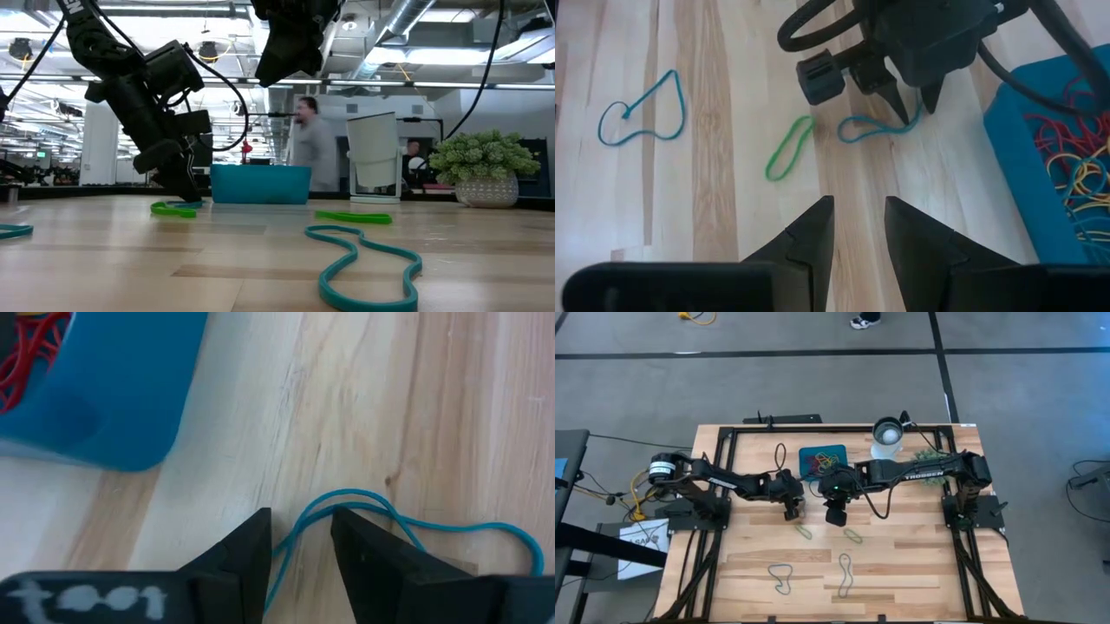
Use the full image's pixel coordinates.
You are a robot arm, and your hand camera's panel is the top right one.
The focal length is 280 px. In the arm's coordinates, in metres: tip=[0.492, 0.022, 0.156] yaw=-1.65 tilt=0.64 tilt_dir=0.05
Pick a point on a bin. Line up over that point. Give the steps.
Bin: pixel (1041, 174)
Spot straight below the gripper: (859, 225)
Error right in the picture ≈ 0.137 m
Error up in the picture ≈ 0.035 m
Picture right, in the arm's axes = (cos(yaw), sin(yaw)) = (cos(-1.65), sin(-1.65)) = (-0.079, -0.997)
Picture up, in the arm's axes = (-sin(yaw), cos(yaw)) = (0.997, -0.079)
Move = error right × picture right + error up × picture up = 0.137 × (-0.079, -0.997) + 0.035 × (0.997, -0.079) = (0.024, -0.139) m
New position = tip + move = (0.492, 0.022) + (0.024, -0.139) = (0.516, -0.117) m
Length of the move = √(0.024² + (-0.139)²) = 0.141 m
Lined up before moving (within 0.02 m)? 0.141 ≥ 0.02, so no
